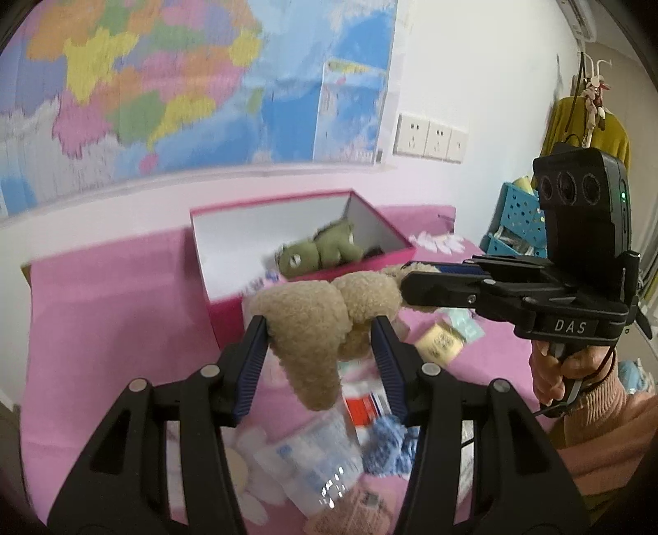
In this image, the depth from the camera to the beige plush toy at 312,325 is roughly 11 cm.
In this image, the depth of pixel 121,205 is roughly 31 cm.
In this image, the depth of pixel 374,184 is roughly 50 cm.
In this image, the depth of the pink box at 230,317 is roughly 24 cm.
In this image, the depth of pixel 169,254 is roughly 37 cm.
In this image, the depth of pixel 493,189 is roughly 71 cm.
